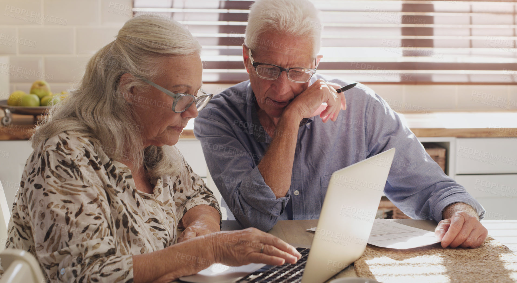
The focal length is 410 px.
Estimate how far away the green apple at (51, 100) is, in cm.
230.3
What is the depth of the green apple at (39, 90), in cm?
237.1
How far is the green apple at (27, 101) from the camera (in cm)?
223.8
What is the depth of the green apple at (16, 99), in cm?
225.0
